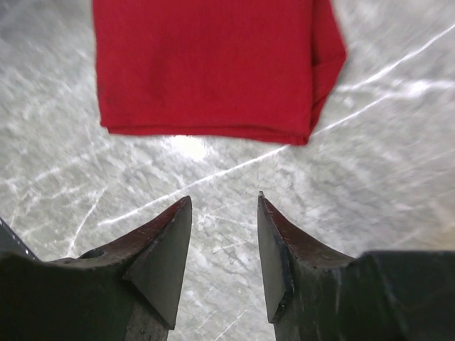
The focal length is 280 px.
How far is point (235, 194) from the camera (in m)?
0.283
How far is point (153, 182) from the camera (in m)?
0.302
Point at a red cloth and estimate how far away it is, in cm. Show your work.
Location: (247, 69)
Edges: (97, 72), (338, 72)
Span in the image = 338 − 97 = 241 px
Real span ≈ 21.9 cm
Distance from the camera = focal length × real span ÷ span in the image = 280 × 21.9 ÷ 241 = 25.4 cm
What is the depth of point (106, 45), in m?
0.252
